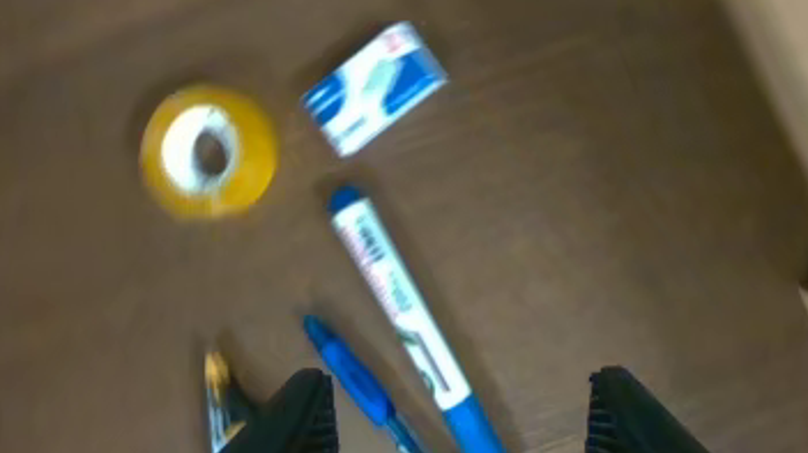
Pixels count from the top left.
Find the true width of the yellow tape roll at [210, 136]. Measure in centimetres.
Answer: 6 cm
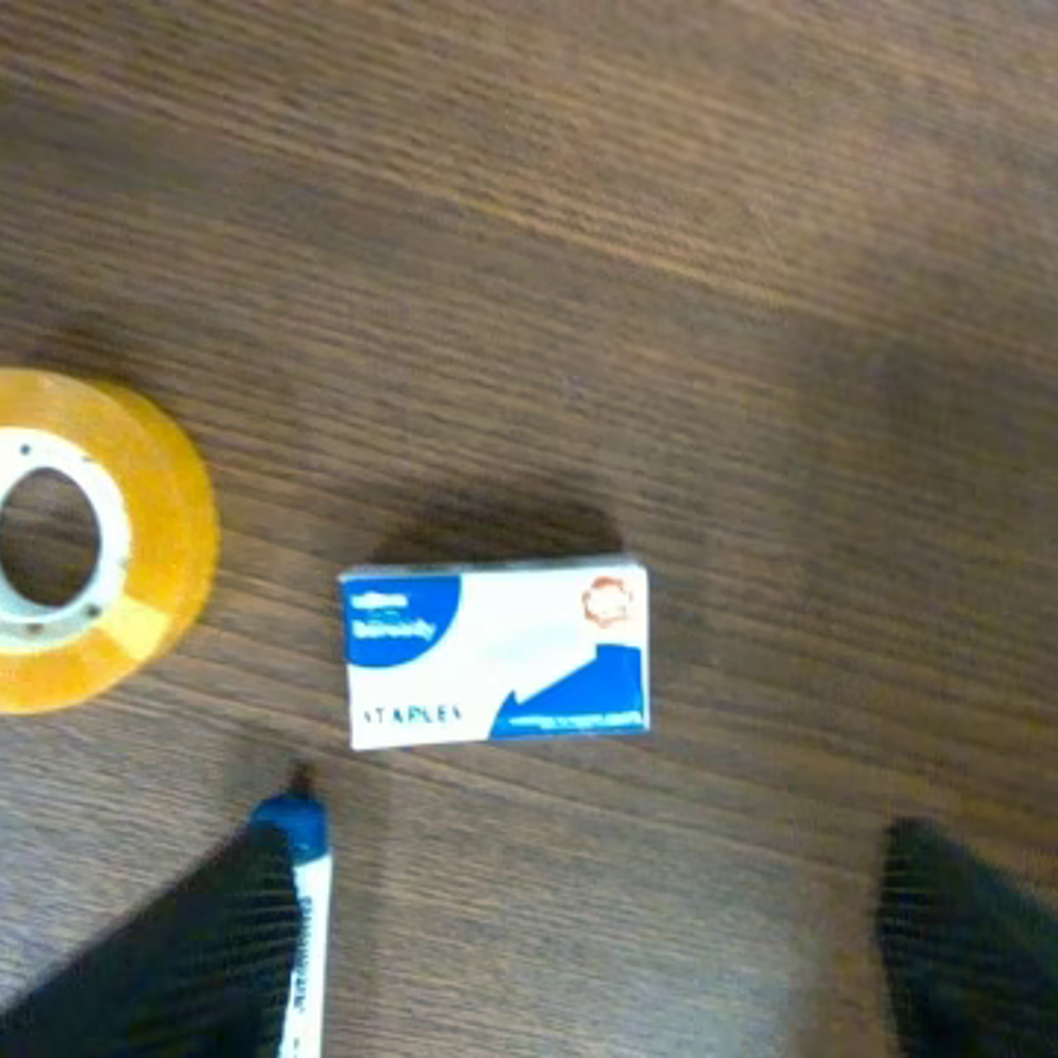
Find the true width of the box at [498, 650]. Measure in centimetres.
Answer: 3 cm
